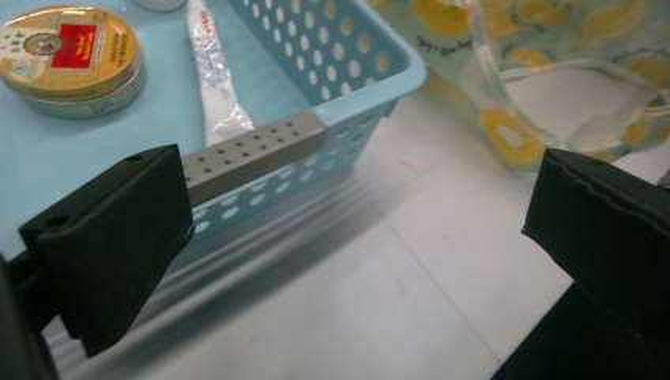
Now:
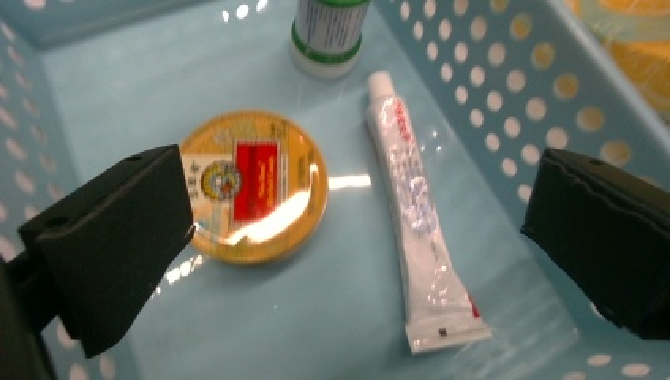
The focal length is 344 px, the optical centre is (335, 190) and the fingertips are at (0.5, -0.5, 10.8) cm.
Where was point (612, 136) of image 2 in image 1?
out of view
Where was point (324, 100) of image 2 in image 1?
[155, 22]
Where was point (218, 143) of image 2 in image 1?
[45, 22]
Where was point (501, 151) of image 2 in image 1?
[284, 41]
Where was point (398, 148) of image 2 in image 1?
[202, 36]
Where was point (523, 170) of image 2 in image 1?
[300, 52]
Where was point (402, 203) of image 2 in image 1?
[200, 66]
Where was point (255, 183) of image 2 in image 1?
[74, 47]
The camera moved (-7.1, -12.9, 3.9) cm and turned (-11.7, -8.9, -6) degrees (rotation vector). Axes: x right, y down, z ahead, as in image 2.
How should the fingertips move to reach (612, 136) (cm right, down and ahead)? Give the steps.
Match in image 1: out of view, so can't triangulate
Estimated depth ≈ 12.0 cm
Right of the camera = (x − centre x) × depth ÷ focal length = (612 − 335) × 12.0 ÷ 344 = 9.7 cm
Down from the camera = (y − centre y) × depth ÷ focal length = (136 − 190) × 12.0 ÷ 344 = -1.9 cm
Offset = (right, down, depth) − fingertips = (9.7, -1.9, 12.0) − (0.5, -0.5, 10.8) = (9.2, -1.4, 1.2) cm
Between the fingers? no
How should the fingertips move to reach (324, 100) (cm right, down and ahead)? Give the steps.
Match in image 1: (155, 22)
Lens distortion: small
Corrected for the turn = (155, 22) rotated by (11.7, 8.9, 6) degrees = (222, -78)
Shift in y = -78 − 100 = -178 px
Pixels from centre = -78 − 190 = -268 px
Depth = (focal length × move down − pixels from centre × move ahead) ÷ shift = (344 × (-12.9) − (-268) × 3.9) ÷ (-178) = (-4437.6 − (-1045.2)) ÷ (-178) = -3392.4 ÷ (-178) = 19.1 cm
Right of the camera = (x − centre x) × depth ÷ focal length = (324 − 335) × 19.1 ÷ 344 = -0.6 cm
Down from the camera = (y − centre y) × depth ÷ focal length = (100 − 190) × 19.1 ÷ 344 = -5.0 cm
Offset = (right, down, depth) − fingertips = (-0.6, -5.0, 19.1) − (0.5, -0.5, 10.8) = (-1.1, -4.5, 8.3) cm
Between the fingers? no
